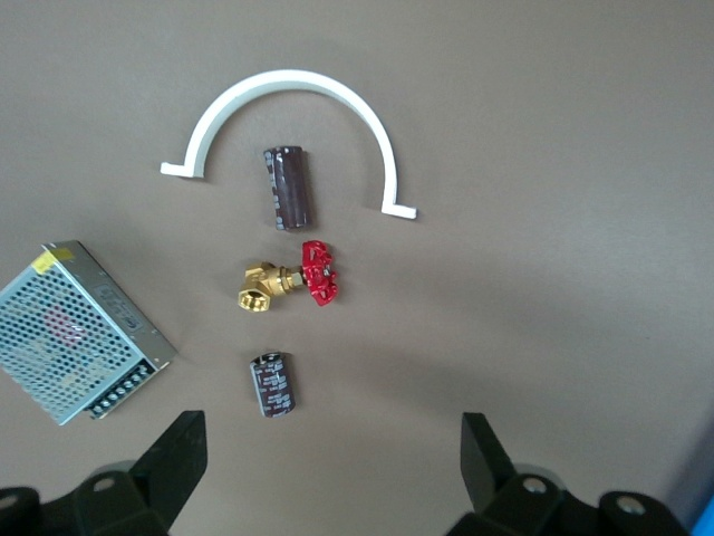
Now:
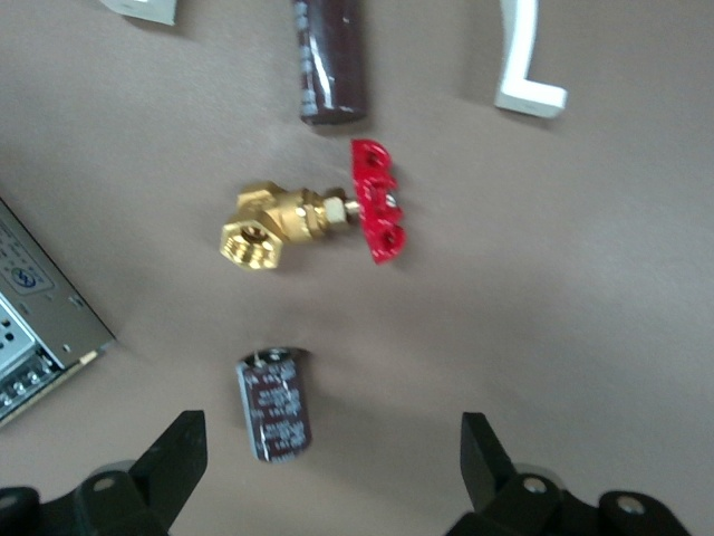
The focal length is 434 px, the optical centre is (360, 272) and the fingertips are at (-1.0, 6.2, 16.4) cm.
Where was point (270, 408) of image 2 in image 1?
[270, 386]
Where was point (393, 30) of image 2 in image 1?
[325, 174]
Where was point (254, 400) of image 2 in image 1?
[261, 383]
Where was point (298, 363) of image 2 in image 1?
[284, 360]
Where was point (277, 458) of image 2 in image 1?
[275, 415]
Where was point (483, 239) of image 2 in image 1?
[385, 284]
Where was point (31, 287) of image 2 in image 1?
[134, 327]
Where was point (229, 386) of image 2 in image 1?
[246, 376]
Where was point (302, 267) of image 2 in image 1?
[283, 307]
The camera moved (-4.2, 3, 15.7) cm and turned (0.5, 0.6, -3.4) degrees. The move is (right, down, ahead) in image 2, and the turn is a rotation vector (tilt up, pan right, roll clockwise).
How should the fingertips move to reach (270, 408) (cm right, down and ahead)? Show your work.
Same point in image 1: (270, 386)
Lens distortion: small
With the camera's turn undone = (270, 386) rotated by (-0.5, -0.6, 3.4) degrees = (258, 385)
Parallax in y = 385 - 408 = -23 px
Pixels from centre = 385 - 272 = 113 px
Depth = (focal length · move down - pixels from centre · move ahead) / parallax = (434 · 3 - 113 · 15.7) / (-23) = (1302 - 1774.1) / (-23) = -472.1 / (-23) = 20.5 cm
Right of the camera = (x - centre x) · depth / focal length = (270 - 360) · 20.5 / 434 = -4.3 cm
Down from the camera = (y - centre y) · depth / focal length = (408 - 272) · 20.5 / 434 = 6.4 cm
From the fingertips = (right, down, depth) - fingertips = (-4.3, 6.4, 20.5) - (-1.0, 6.2, 16.4) = (-3.3, 0.2, 4.1) cm
Between the fingers? no
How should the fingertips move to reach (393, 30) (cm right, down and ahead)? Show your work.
Same point in image 1: (325, 174)
Lens distortion: small
With the camera's turn undone = (325, 174) rotated by (-0.5, -0.6, 3.4) degrees = (326, 176)
Parallax in y = 176 - 30 = 146 px
Pixels from centre = 176 - 272 = -96 px
Depth = (focal length · move down - pixels from centre · move ahead) / parallax = (434 · 3 - (-96) · 15.7) / 146 = (1302 - (-1507.2)) / 146 = 2809.2 / 146 = 19.2 cm
Right of the camera = (x - centre x) · depth / focal length = (393 - 360) · 19.2 / 434 = 1.5 cm
Down from the camera = (y - centre y) · depth / focal length = (30 - 272) · 19.2 / 434 = -10.7 cm
From the fingertips = (right, down, depth) - fingertips = (1.5, -10.7, 19.2) - (-1.0, 6.2, 16.4) = (2.5, -16.9, 2.8) cm
Between the fingers? no
